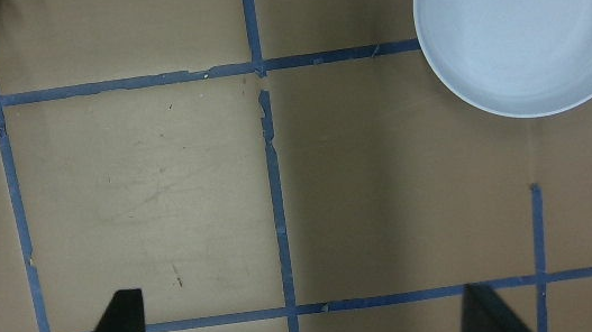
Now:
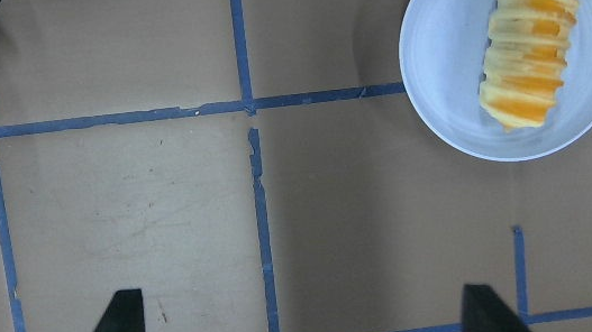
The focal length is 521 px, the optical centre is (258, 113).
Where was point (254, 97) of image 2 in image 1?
[264, 58]
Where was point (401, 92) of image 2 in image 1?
[416, 49]
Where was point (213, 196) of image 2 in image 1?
[225, 160]
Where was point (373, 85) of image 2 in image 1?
[386, 43]
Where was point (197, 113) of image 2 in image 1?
[206, 76]
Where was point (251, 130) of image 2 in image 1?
[261, 93]
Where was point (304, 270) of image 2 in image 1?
[319, 233]
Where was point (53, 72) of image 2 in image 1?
[58, 37]
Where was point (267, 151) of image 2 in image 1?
[279, 114]
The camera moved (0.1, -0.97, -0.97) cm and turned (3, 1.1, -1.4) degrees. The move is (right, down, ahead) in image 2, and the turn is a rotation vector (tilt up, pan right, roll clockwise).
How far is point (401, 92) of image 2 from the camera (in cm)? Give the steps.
Match in image 1: (416, 49)
Lens distortion: small
With the camera's turn undone = (416, 49) rotated by (-3, -1.1, 1.4) degrees = (406, 81)
Disparity in y = 81 − 92 = -11 px
Pixels from centre = 81 − 113 = -32 px
Depth = (focal length × move down − pixels from centre × move ahead) ÷ disparity = (521 × (-0.97) − (-32) × (-0.97)) ÷ (-11) = (-505.37 − 31.04) ÷ (-11) = -536.41 ÷ (-11) = 48.8 cm
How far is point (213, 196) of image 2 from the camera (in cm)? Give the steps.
Match in image 1: (225, 160)
Lens distortion: small
With the camera's turn undone = (225, 160) rotated by (-3, -1.1, 1.4) degrees = (213, 187)
Disparity in y = 187 − 196 = -9 px, too small to triangulate
Depth by eye ≈ 48.7 cm
